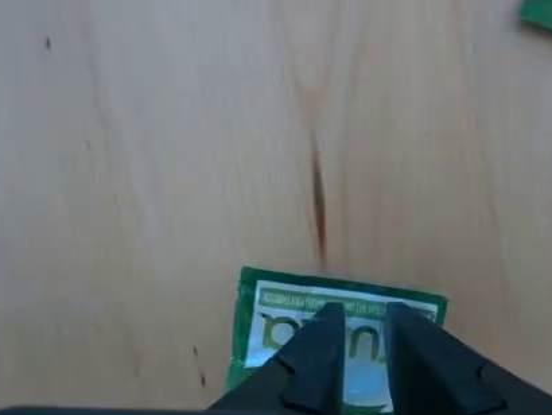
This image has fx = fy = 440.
(1) Next target the green packet located at column 280, row 297: what gripper-frame move gets the fingertips there?
Solution: left: 1.7 cm, up: 1.1 cm, back: 0.8 cm
